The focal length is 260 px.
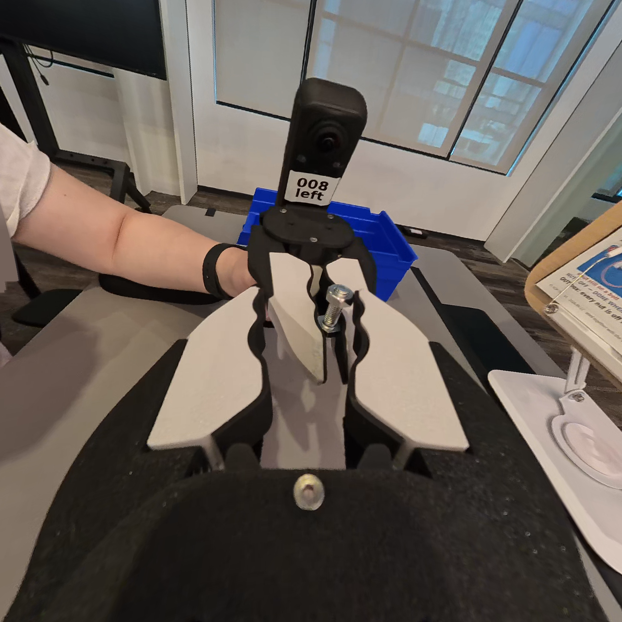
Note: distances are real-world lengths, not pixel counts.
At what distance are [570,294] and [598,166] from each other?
340.9 cm

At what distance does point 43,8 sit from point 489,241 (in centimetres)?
382.8

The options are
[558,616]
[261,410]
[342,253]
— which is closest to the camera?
[558,616]

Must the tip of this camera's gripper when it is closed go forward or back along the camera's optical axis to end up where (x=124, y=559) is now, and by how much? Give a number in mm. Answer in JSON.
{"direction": "back", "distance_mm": 102}

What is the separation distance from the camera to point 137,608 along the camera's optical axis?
3.6 cm

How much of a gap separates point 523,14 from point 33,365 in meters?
3.508

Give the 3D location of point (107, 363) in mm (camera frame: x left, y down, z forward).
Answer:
(226, 59, 289)

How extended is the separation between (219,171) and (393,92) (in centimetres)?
173.2

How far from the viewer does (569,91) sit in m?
2.284

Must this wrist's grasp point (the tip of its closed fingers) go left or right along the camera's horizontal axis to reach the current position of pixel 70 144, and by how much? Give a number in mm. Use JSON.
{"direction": "left", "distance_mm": 2156}

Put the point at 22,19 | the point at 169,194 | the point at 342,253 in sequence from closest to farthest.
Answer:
the point at 342,253 → the point at 22,19 → the point at 169,194

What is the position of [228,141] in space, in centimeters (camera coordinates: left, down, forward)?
(76.0, -156.4, 240.7)

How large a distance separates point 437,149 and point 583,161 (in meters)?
1.202

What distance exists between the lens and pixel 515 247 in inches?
109.63

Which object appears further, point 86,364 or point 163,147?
point 163,147

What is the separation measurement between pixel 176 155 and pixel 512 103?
3062 mm

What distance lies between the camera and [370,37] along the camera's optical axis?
205.0 centimetres

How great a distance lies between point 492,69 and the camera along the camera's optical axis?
2221 millimetres

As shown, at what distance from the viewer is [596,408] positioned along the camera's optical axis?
379 mm

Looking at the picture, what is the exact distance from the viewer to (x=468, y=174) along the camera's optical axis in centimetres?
269.3

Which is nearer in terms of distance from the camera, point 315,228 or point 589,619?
point 589,619

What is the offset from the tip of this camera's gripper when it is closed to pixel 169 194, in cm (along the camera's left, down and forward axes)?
(133.6, -109.4, 232.4)

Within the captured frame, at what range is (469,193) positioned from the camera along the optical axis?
2.817m

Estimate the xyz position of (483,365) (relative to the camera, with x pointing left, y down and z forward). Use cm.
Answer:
(-27.4, 8.6, 41.3)

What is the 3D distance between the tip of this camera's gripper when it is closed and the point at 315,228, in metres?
0.080

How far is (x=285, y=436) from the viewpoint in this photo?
0.884ft
